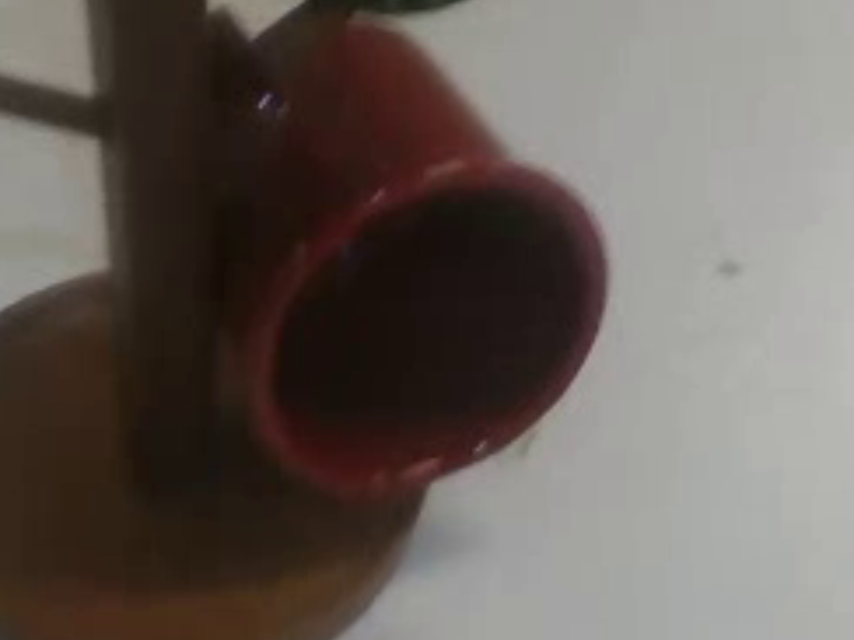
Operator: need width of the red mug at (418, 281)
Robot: 9.1 centimetres or so.
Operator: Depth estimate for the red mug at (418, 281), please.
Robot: 58.2 centimetres from the camera.
